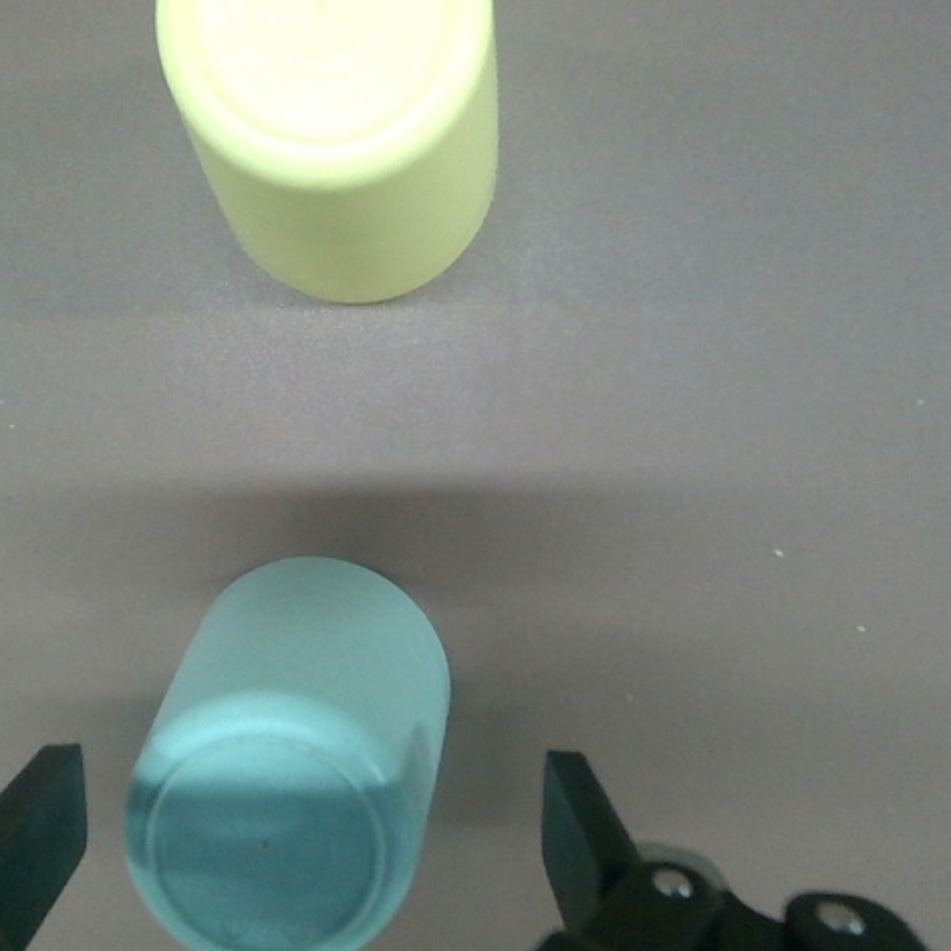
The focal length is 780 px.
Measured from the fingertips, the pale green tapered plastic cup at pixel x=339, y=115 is 12.6 cm away.
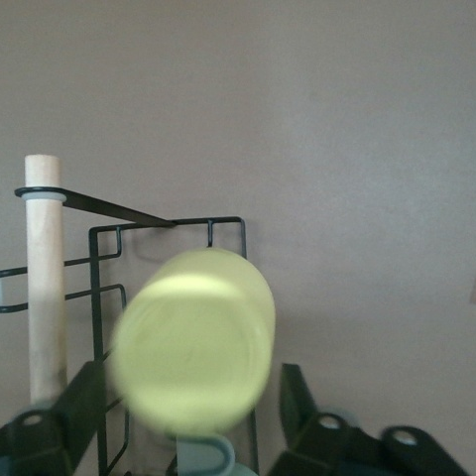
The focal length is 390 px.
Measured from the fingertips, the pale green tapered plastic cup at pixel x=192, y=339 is 3.9 cm away.
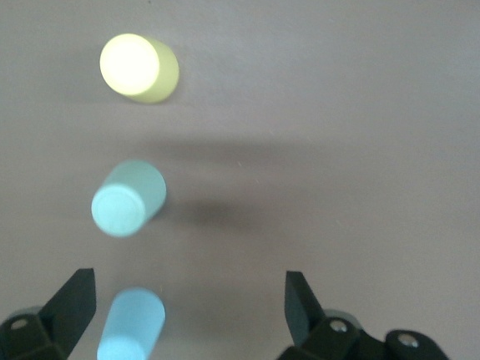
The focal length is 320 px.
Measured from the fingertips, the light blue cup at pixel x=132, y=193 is 17.6 cm away.
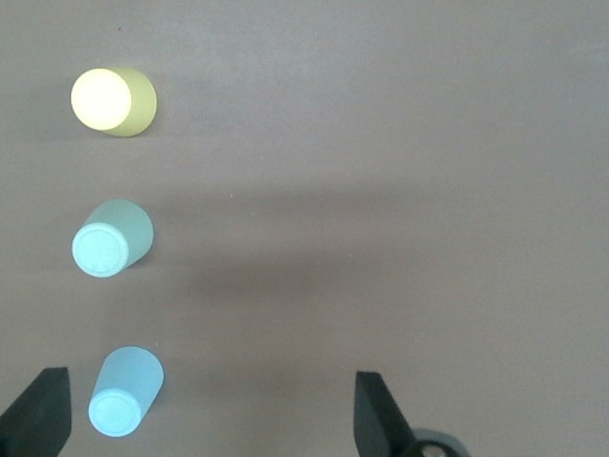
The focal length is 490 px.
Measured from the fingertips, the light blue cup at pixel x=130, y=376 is 41.2 cm away.
